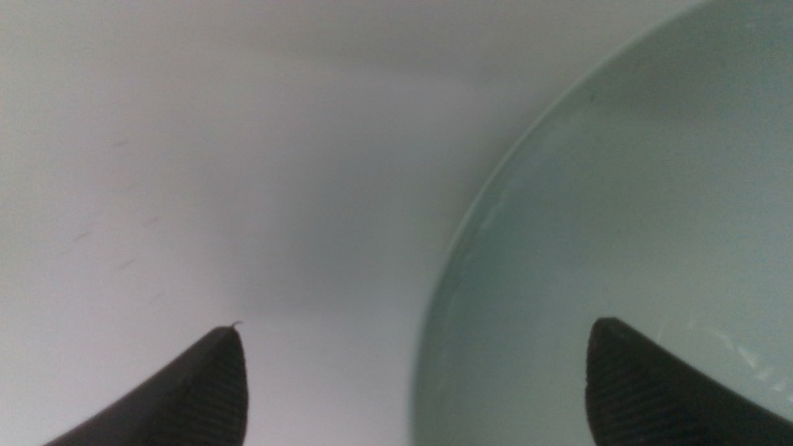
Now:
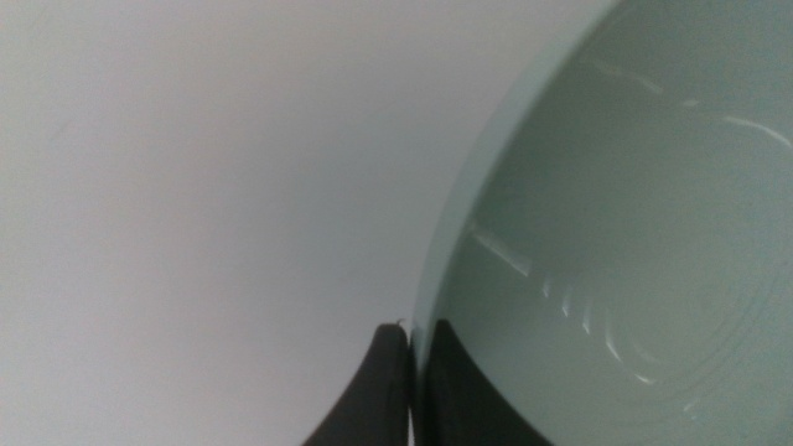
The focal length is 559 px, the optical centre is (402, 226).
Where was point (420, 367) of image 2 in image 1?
on the gripper
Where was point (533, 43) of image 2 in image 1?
out of view
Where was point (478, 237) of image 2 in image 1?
moved
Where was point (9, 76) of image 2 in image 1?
out of view
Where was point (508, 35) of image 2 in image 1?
out of view
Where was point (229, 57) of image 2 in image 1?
out of view
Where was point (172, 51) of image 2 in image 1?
out of view
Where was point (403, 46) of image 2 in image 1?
out of view
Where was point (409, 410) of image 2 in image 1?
on the gripper
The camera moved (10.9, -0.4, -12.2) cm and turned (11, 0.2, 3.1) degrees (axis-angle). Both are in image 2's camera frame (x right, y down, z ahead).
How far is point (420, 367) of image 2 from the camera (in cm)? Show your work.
Match in image 1: it moves with the camera, so can't triangulate
Depth by eye ≈ 10.8 cm
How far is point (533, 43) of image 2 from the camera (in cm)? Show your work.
Match in image 1: out of view, so can't triangulate
Depth by eye ≈ 27.4 cm
